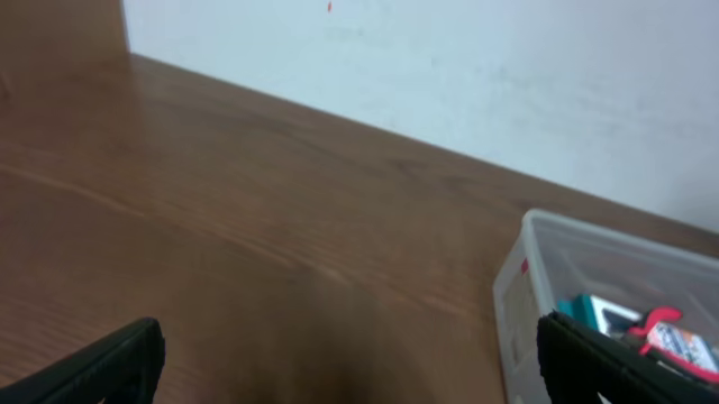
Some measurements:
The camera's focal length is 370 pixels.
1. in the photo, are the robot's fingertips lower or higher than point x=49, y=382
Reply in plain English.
In the photo, the robot's fingertips appear higher than point x=49, y=382.
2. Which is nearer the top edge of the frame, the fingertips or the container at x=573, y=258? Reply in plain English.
The container at x=573, y=258 is closer to the top edge than the fingertips.
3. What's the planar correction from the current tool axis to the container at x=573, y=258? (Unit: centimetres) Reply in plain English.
Move 22.0 centimeters to the right and 14.6 centimeters down.
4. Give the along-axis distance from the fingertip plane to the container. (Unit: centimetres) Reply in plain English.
24.3 centimeters ahead.
